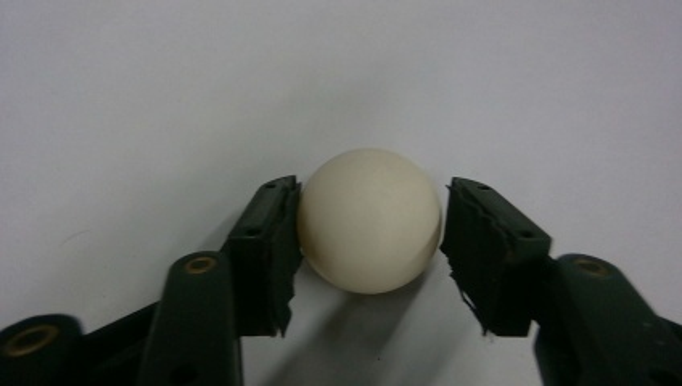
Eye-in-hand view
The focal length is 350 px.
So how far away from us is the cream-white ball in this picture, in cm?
Around 7.2 cm.
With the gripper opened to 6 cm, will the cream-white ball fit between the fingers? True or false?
True.
